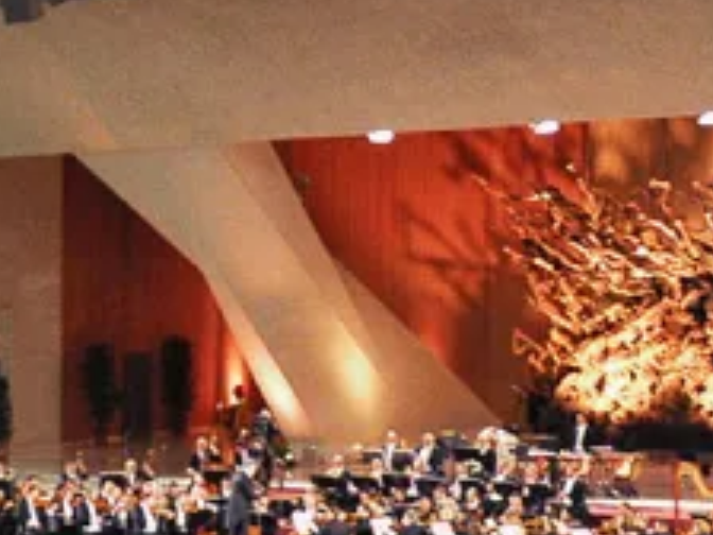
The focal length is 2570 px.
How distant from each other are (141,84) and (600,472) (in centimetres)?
686

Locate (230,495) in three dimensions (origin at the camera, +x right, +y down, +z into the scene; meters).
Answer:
(-1.21, 2.20, 24.74)

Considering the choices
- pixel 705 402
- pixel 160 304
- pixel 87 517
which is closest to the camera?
pixel 87 517

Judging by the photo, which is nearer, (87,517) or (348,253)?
(87,517)

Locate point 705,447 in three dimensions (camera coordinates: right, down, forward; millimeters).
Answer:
(4515, 2337, 33599)

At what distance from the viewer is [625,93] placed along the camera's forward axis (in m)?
25.9

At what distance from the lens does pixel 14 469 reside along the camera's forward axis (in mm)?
33742

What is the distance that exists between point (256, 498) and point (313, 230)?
8.07 meters

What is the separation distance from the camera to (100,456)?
35.6 metres

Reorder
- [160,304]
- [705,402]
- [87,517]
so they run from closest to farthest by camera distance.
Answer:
1. [87,517]
2. [705,402]
3. [160,304]

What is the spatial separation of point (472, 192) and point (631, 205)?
3.26m

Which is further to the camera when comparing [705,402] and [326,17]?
[705,402]

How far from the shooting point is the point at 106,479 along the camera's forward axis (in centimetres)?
2615

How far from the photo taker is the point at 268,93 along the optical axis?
2793 cm

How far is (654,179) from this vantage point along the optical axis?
34484 millimetres

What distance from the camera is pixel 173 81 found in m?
28.4

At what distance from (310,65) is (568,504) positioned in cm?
590

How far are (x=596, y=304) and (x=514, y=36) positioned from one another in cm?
950

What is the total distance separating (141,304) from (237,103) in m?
11.4

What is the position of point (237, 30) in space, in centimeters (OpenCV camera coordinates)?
(-124, -247, 2675)

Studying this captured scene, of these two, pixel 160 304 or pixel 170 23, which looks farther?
pixel 160 304

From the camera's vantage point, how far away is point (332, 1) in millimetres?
25467

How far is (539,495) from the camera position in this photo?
23446mm
